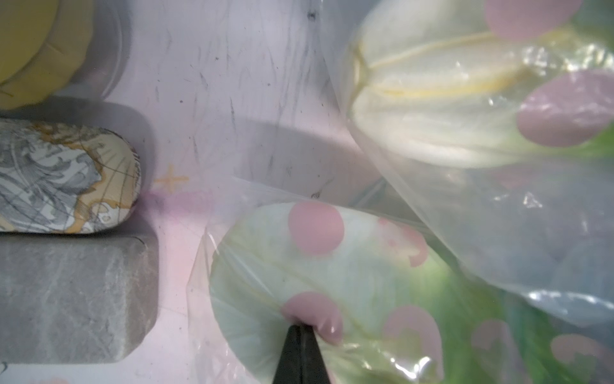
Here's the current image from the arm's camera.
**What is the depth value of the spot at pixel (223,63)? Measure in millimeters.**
148 mm

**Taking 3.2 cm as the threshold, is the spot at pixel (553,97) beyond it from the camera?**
yes

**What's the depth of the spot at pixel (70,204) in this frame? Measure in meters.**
0.115 m

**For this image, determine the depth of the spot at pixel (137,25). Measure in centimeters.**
14.3 cm

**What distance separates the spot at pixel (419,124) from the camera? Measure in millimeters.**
88 mm

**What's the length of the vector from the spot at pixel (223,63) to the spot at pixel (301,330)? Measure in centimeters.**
16.1 cm

